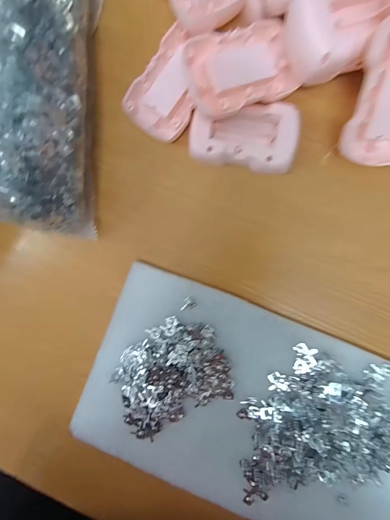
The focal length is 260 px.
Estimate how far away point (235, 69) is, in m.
0.191
